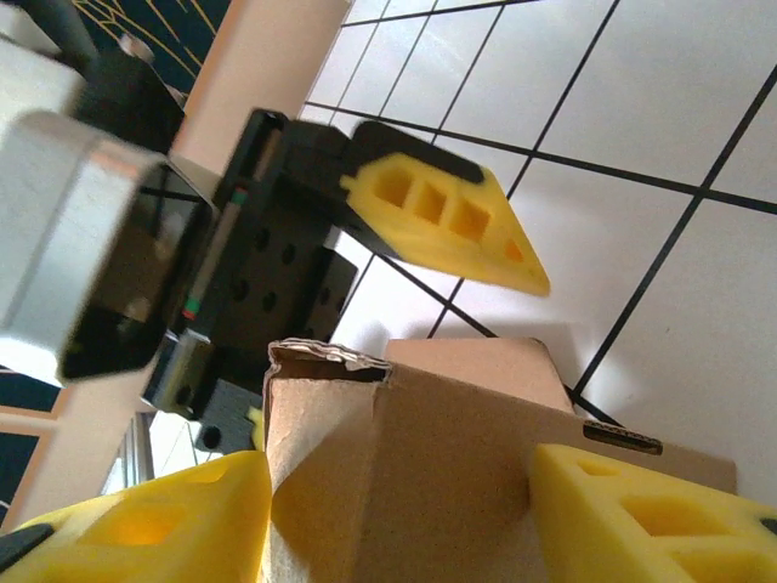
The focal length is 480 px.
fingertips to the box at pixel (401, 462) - 1.4 centimeters.
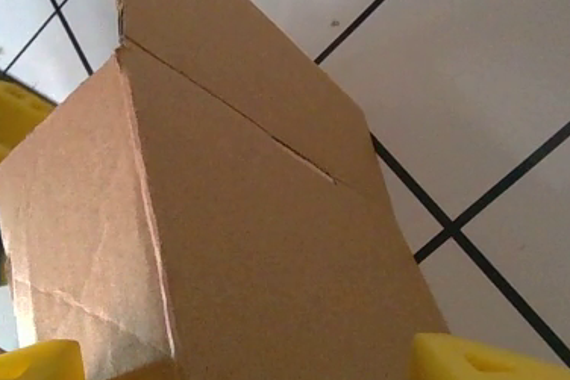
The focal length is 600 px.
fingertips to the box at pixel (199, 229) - 2.5 centimeters.
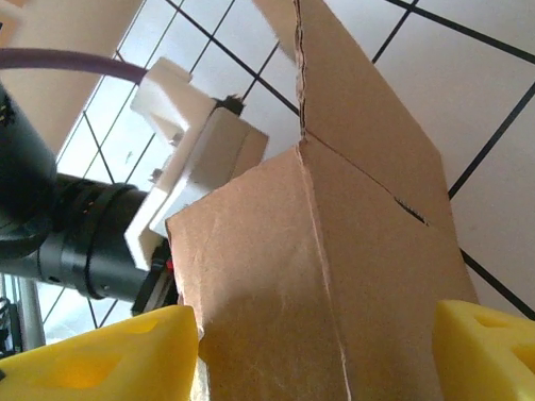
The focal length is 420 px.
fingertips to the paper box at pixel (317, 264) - 2.1 centimeters.
